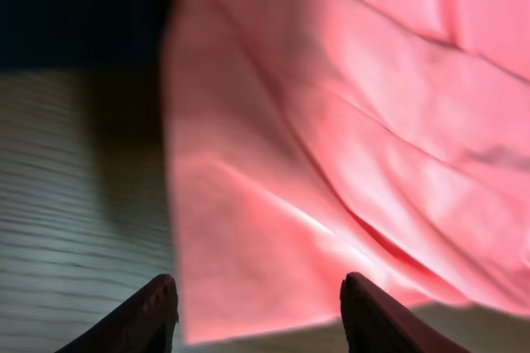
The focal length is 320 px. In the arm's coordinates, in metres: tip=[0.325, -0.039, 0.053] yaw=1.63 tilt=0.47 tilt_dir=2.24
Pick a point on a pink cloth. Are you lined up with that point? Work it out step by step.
Pink cloth: pixel (369, 122)
Where the gripper would land: (205, 221)
Error right in the image ≈ 0.094 m
Error up in the image ≈ 0.049 m
Image right, in the arm's axes = (cos(yaw), sin(yaw)) = (cos(1.63), sin(1.63)) = (-0.059, 0.998)
Image up, in the arm's axes = (-sin(yaw), cos(yaw)) = (-0.998, -0.059)
Move = error right × image right + error up × image up = 0.094 × (-0.059, 0.998) + 0.049 × (-0.998, -0.059) = (-0.054, 0.091) m
Target = tip + move = (0.325, -0.039) + (-0.054, 0.091) = (0.271, 0.052) m
Distance to move = √((-0.054)² + 0.091²) = 0.106 m
Lined up (within 0.02 m)? 0.106 ≥ 0.02, so no
